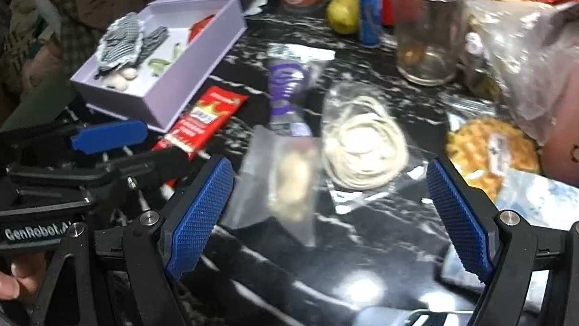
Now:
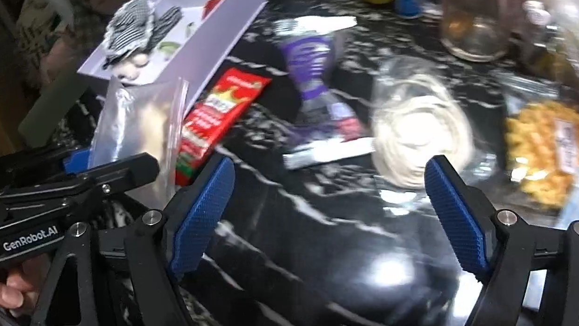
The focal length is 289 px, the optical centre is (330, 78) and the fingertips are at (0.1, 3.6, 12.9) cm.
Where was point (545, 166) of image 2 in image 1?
[477, 169]
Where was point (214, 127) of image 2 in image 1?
[198, 135]
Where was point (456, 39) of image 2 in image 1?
[409, 66]
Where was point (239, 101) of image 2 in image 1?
[220, 114]
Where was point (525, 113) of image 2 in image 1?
[463, 127]
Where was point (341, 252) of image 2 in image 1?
[306, 239]
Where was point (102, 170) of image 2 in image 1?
[126, 161]
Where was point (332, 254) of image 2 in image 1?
[298, 240]
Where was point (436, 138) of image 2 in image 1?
[378, 147]
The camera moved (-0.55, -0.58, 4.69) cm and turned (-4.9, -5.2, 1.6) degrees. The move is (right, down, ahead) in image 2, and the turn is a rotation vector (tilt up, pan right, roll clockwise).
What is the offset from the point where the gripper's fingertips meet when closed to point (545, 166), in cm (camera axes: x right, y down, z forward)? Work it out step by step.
Match in image 1: (477, 169)
Lens distortion: too large to triangulate
Depth by eye ≈ 14.2 cm
Right of the camera ≈ 13.8 cm
Down from the camera ≈ 5.7 cm
Offset = (right, down, depth) − fingertips = (13.8, 5.7, 14.2) − (0.1, 3.6, 12.9) = (13.7, 2.1, 1.3) cm
Between the fingers? no
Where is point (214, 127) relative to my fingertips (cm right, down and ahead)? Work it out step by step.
Match in image 1: (198, 135)
Lens distortion: too large to triangulate
Depth by eye ≈ 24.8 cm
Right of the camera ≈ -10.7 cm
Down from the camera ≈ 4.5 cm
Offset = (right, down, depth) − fingertips = (-10.7, 4.5, 24.8) − (0.1, 3.6, 12.9) = (-10.8, 0.9, 11.9) cm
Between the fingers? no
